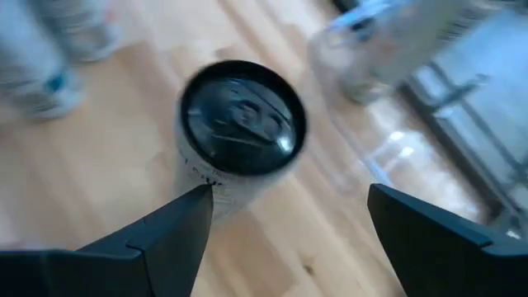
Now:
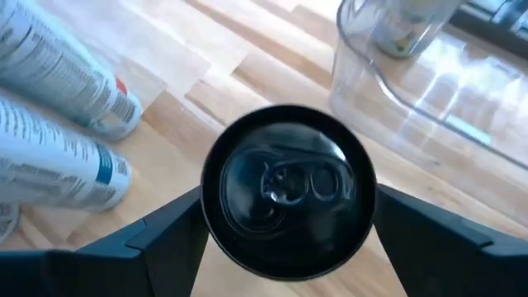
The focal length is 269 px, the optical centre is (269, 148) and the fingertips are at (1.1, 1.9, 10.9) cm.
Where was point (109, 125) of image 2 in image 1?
[79, 44]
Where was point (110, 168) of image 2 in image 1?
[63, 82]
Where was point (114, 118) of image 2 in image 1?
[87, 39]
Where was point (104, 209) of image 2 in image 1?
[38, 118]
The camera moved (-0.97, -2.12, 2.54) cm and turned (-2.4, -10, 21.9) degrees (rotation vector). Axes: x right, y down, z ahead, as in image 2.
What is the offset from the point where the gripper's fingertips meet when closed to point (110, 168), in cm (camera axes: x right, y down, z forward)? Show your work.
In image 1: (63, 82)
Lens distortion: small
With the camera's turn undone = (63, 82) rotated by (2.4, 10, -21.9) degrees = (118, 143)
Parallax in y = 143 − 168 = -25 px
Pixels from centre = 143 − 148 = -5 px
Depth = (focal length × move down − pixels from centre × move ahead) / parallax = (269 × (-2.12) − (-5) × 2.54) / (-25) = (-570.28 − (-12.7)) / (-25) = -557.58 / (-25) = 22.3 cm
Right of the camera = (x − centre x) × depth / focal length = (110 − 269) × 22.3 / 269 = -13.2 cm
Down from the camera = (y − centre y) × depth / focal length = (168 − 148) × 22.3 / 269 = 1.7 cm
From the fingertips = (right, down, depth) − fingertips = (-13.2, 1.7, 22.3) − (1.1, 1.9, 10.9) = (-14.3, -0.2, 11.4) cm
Between the fingers? no
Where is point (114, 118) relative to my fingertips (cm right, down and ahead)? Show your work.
In image 1: (87, 39)
Lens distortion: small
With the camera's turn undone = (87, 39) rotated by (2.4, 10, -21.9) degrees = (120, 99)
Parallax in y = 99 − 118 = -19 px
Pixels from centre = 99 − 148 = -49 px
Depth = (focal length × move down − pixels from centre × move ahead) / parallax = (269 × (-2.12) − (-49) × 2.54) / (-19) = (-570.28 − (-124.46)) / (-19) = -445.82 / (-19) = 23.5 cm
Right of the camera ≈ -13.7 cm
Down from the camera ≈ -2.7 cm
From the fingertips = (right, down, depth) − fingertips = (-13.7, -2.7, 23.5) − (1.1, 1.9, 10.9) = (-14.8, -4.6, 12.6) cm
Between the fingers? no
